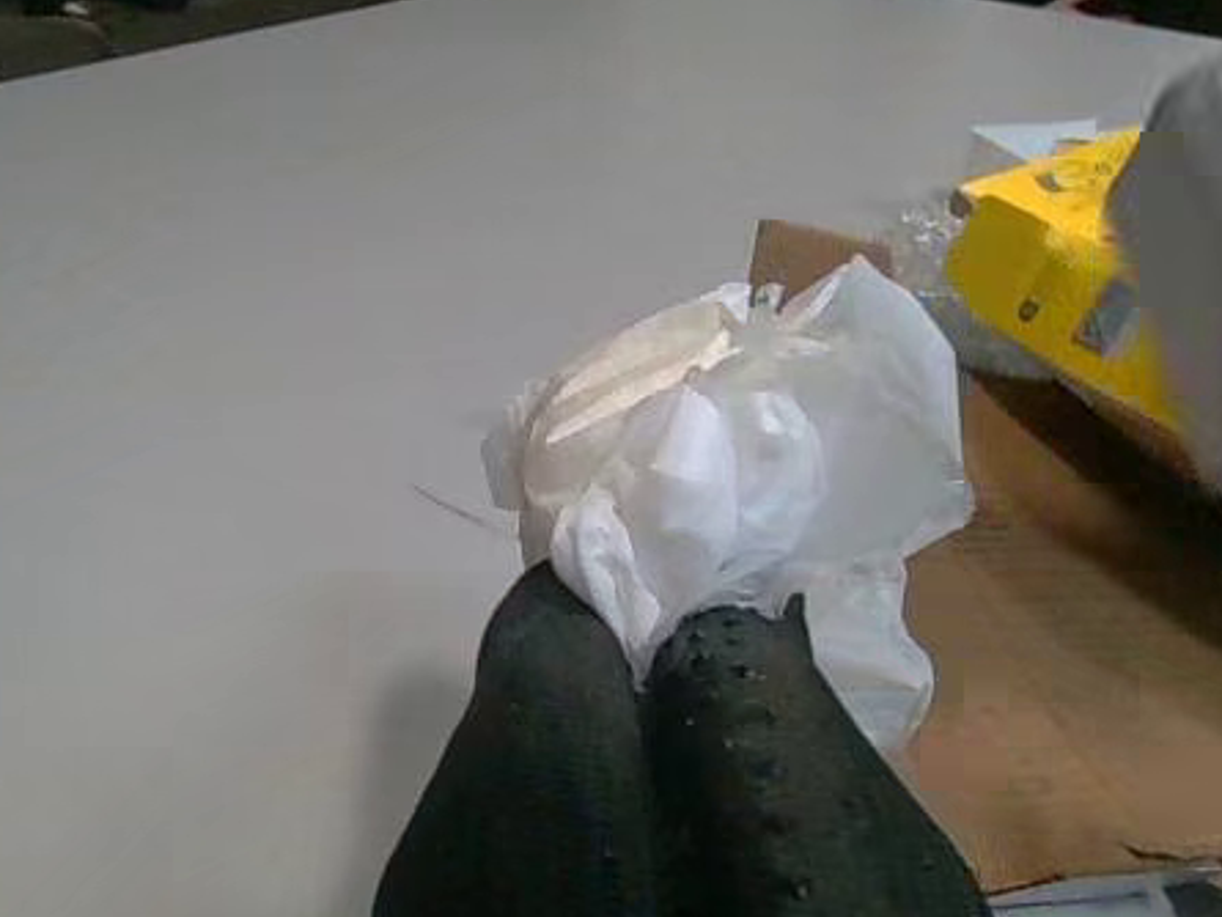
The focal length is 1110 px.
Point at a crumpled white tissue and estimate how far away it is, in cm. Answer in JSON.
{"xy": [731, 432], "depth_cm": 9.5}
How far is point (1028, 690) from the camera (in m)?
0.227
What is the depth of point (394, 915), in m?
0.061
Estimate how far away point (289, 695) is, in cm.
22.5
